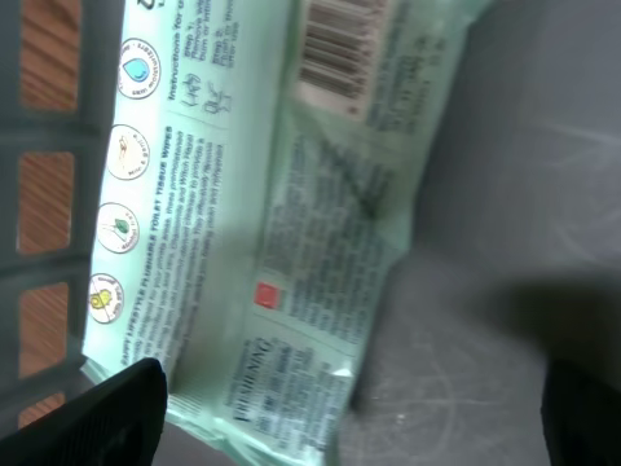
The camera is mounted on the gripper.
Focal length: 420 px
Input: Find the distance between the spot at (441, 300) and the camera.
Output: 9.9 centimetres, roughly.
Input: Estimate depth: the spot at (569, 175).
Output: I'd say 8.3 centimetres.
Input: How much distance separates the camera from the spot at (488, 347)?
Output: Approximately 9.6 centimetres.
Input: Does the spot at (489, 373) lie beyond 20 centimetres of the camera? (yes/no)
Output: No.
